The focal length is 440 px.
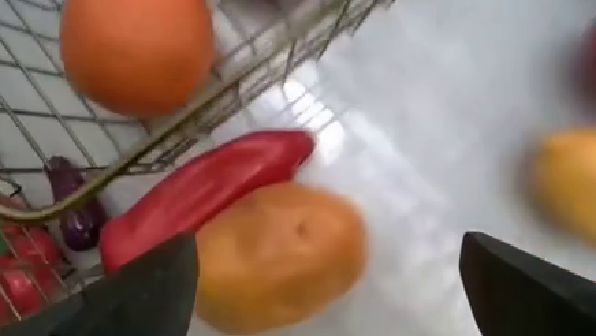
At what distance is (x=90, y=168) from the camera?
0.250 metres

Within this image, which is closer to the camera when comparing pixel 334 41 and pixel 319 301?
pixel 319 301

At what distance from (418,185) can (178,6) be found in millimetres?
157

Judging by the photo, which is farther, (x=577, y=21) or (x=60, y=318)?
(x=577, y=21)

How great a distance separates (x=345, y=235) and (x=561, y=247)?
0.453 ft

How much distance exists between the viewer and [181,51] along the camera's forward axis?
0.201 metres

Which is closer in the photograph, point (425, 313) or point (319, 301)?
point (319, 301)

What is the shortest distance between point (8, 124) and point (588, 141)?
0.313 meters

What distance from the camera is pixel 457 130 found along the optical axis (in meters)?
0.258

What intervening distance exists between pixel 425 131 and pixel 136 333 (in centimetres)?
21.6

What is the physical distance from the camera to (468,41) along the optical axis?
263 millimetres

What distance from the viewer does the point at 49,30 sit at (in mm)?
264

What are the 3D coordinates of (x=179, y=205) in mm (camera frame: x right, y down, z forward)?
(-59, 19, 220)

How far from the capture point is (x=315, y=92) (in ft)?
0.852

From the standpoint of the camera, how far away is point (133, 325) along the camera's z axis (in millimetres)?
71

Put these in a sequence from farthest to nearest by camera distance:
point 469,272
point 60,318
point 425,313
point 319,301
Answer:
point 425,313 > point 319,301 > point 469,272 > point 60,318

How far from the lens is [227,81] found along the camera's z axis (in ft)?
0.480

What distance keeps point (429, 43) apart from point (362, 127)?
0.064 m

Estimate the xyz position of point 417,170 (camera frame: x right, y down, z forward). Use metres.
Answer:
(0.068, 0.001, 0.255)

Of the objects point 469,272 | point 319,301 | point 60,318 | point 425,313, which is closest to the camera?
point 60,318

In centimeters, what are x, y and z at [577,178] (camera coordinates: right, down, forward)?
(13.4, 0.5, 21.6)

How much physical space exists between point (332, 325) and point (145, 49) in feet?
0.567

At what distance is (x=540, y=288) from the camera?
7.8cm
